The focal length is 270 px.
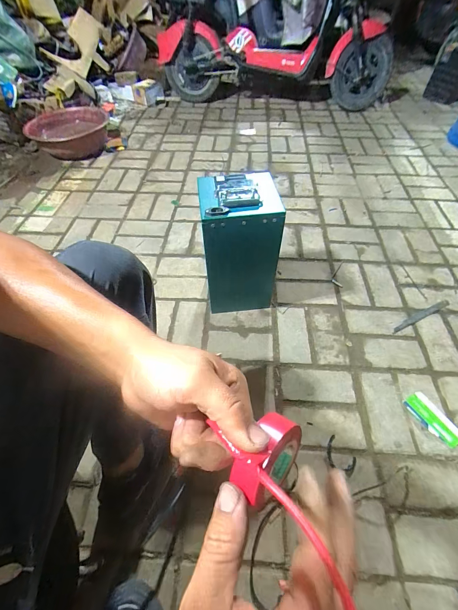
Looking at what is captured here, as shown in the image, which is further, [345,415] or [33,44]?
[33,44]

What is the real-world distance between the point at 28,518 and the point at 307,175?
55.83 inches

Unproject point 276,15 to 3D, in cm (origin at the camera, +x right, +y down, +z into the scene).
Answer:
(32.8, -199.8, 189.3)

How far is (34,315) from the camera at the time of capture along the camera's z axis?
23.3 centimetres

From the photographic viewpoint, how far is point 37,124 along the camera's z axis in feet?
4.735

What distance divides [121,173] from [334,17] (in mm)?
1493

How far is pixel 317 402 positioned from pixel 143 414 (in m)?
0.551

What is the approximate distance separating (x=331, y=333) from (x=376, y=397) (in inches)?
7.54

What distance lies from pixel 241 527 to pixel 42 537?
0.260m

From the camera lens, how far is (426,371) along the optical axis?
27.60 inches

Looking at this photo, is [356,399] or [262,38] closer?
[356,399]

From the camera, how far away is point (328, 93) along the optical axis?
5.931 feet

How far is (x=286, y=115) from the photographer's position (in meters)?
1.715

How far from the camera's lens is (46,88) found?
4.818 feet

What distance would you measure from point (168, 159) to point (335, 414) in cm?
139.0

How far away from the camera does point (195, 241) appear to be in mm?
1013

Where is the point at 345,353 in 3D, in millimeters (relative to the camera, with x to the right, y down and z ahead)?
(314, 130, 740)

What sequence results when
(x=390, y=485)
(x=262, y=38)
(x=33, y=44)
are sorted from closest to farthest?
(x=390, y=485)
(x=33, y=44)
(x=262, y=38)

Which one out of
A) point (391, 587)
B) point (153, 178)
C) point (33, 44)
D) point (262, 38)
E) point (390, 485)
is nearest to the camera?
point (391, 587)

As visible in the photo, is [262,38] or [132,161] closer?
[132,161]

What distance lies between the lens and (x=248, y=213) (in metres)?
0.569

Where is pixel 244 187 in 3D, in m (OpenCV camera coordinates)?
(0.035, -0.264, 0.616)

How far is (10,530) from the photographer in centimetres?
27.1
